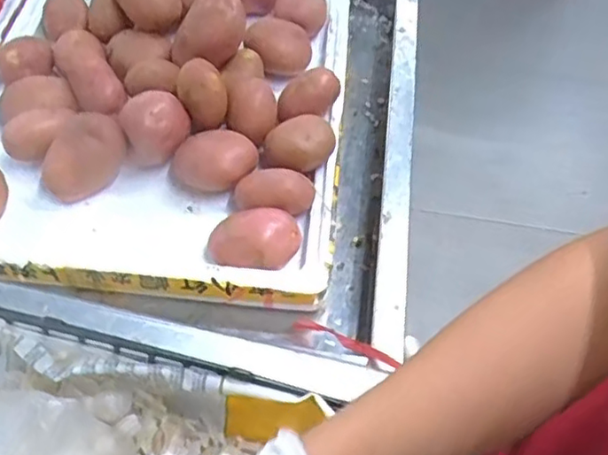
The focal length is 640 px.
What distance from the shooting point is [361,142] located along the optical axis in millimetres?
920

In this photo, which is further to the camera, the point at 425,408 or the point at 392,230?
the point at 392,230

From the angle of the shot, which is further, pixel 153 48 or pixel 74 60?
pixel 153 48

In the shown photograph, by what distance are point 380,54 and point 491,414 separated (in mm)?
899

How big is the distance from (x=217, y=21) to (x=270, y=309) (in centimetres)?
39.3

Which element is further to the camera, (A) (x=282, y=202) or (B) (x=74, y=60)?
(B) (x=74, y=60)

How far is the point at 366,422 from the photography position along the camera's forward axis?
1.034ft

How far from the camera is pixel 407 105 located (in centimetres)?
86.3

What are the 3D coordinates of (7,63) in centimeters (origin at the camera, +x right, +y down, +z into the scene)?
(-38.9, -21.6, 84.1)

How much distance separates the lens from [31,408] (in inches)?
14.72

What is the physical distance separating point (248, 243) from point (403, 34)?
20.10 inches

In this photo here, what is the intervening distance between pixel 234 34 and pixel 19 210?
1.170 ft

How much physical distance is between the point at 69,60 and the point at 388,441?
27.57 inches

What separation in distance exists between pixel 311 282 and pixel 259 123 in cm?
23.6

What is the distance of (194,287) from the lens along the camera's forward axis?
67.6cm

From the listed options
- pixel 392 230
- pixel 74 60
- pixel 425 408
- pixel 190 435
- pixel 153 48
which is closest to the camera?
pixel 425 408

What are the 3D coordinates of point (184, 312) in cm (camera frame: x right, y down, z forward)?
(-13.3, 9.5, 71.4)

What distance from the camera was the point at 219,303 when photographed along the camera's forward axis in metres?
0.709

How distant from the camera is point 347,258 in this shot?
0.779 meters

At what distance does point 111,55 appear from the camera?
3.024ft

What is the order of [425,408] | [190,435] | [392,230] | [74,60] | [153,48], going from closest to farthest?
1. [425,408]
2. [190,435]
3. [392,230]
4. [74,60]
5. [153,48]

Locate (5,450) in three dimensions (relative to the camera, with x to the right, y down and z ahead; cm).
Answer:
(-15.1, 11.3, 32.5)

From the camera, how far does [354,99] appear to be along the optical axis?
3.280ft
